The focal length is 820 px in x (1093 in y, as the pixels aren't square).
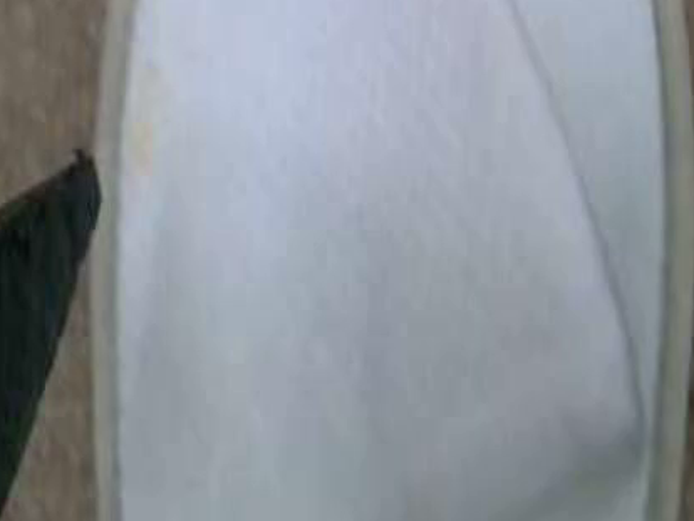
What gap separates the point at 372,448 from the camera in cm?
13.3

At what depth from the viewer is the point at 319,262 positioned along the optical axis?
13.9cm

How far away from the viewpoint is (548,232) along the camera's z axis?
133mm

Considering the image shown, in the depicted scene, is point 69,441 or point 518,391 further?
point 69,441

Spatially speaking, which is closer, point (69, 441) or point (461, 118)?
point (461, 118)

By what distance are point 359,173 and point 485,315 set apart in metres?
0.03

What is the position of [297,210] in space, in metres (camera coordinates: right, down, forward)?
(-0.009, -0.007, 0.141)

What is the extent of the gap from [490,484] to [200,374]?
5.2 cm

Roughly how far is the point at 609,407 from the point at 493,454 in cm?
2.0

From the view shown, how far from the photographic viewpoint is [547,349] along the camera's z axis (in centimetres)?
13.1

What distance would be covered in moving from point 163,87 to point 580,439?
87 millimetres

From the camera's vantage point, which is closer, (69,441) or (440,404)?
(440,404)

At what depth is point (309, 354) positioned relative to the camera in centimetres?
13.8

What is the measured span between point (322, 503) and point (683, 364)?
0.07 meters

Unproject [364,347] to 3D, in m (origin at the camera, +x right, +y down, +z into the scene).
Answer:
(0.002, 0.011, 0.135)

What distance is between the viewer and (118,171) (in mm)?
155

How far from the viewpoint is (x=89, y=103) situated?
0.17 m

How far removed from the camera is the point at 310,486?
0.444 feet

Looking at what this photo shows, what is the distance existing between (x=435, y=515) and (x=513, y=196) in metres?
0.04

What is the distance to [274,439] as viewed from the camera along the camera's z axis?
138mm

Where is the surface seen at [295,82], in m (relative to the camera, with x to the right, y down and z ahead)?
(-0.010, -0.024, 0.143)
